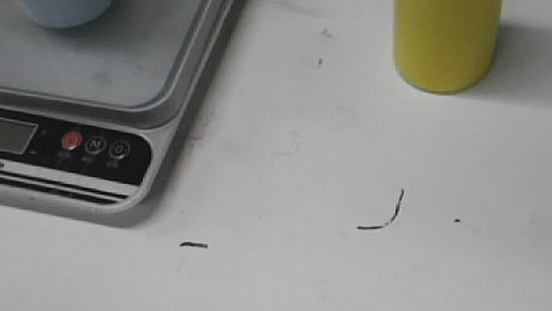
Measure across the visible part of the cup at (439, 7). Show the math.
True span ≈ 6.1 cm
Edge pixels: (396, 7), (501, 9)
Span in the image = √((501 - 396)² + (9 - 7)²) = 105 px
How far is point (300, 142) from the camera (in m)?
0.403
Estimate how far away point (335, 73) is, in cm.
42.9
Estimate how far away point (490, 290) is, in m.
0.355
